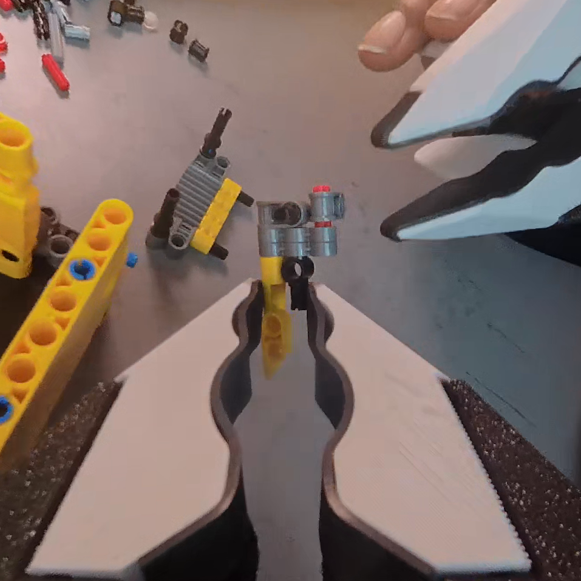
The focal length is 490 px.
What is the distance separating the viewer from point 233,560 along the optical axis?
72 millimetres

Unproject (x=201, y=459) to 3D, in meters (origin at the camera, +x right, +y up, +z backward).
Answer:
(-0.014, -0.028, -0.076)

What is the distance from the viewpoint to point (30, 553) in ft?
0.20

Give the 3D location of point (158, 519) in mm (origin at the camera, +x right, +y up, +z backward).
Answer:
(-19, -33, -67)

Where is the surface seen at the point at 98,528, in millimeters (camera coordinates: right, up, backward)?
(-27, -34, -65)

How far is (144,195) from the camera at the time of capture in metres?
0.21

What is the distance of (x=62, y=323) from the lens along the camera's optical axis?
99mm

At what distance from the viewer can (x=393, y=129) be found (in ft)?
0.41

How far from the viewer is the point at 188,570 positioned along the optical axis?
0.210 feet

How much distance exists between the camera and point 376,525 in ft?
0.22

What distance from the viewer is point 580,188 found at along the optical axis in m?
0.16

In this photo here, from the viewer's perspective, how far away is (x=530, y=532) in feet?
0.21
